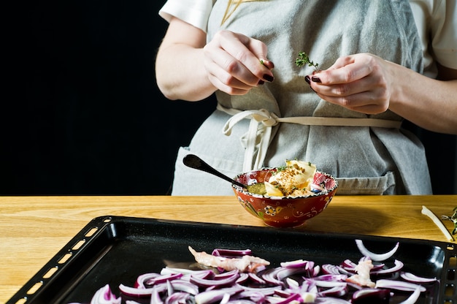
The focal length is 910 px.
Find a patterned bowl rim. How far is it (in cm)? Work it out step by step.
Pixel: (287, 197)
Edges: (231, 185), (337, 187)
Apparent size = √((337 − 231)² + (187 − 185)²) = 106 px
Actual size ≈ 15.0 cm
Depth = focal length × actual size / apparent size = 910 × 15.0 / 106 = 128.8 cm
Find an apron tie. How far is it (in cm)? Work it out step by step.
Pixel: (271, 119)
Edges: (224, 134), (401, 120)
Apparent size = √((401 − 224)² + (134 − 120)²) = 178 px
Actual size ≈ 29.2 cm
Depth = focal length × actual size / apparent size = 910 × 29.2 / 178 = 149.3 cm
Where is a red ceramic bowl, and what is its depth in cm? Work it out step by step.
Pixel: (284, 204)
Edges: (237, 198), (330, 201)
Apparent size = √((330 − 237)² + (201 − 198)²) = 93 px
Actual size ≈ 12.8 cm
Depth = focal length × actual size / apparent size = 910 × 12.8 / 93 = 125.2 cm
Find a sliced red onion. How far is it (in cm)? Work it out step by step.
Pixel: (398, 285)
Edges: (376, 283), (425, 289)
Apparent size = √((425 − 376)² + (289 − 283)²) = 49 px
Actual size ≈ 6.1 cm
Depth = focal length × actual size / apparent size = 910 × 6.1 / 49 = 113.3 cm
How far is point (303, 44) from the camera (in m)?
1.506
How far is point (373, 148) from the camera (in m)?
1.523
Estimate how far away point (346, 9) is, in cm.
149.5
